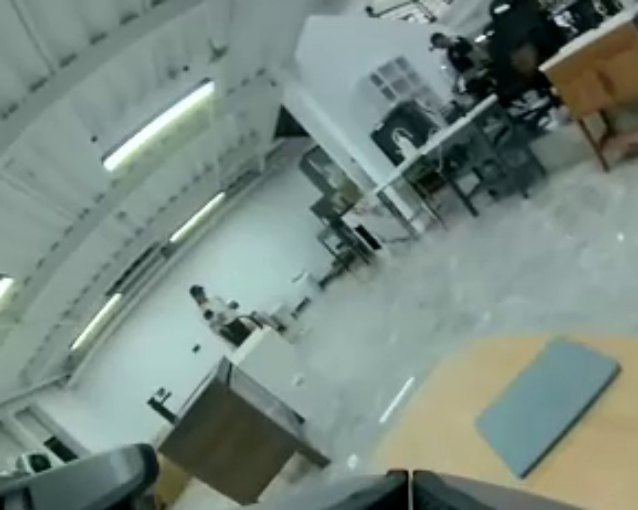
- Need the farther of the surface at column 274, row 444 and the surface at column 100, row 248 from the camera.
- the surface at column 100, row 248
- So how far away from us is the surface at column 628, row 153 in this picture? A rough figure will do. Spell it out.
- one hundred forty-nine centimetres
- I want to know how far the surface at column 288, row 93 is from the surface at column 100, row 248. A rough figure will do. Spell it out.
- three hundred twenty-six centimetres
- Does the surface at column 272, row 85 lie farther from the camera than the surface at column 281, row 453?
- yes
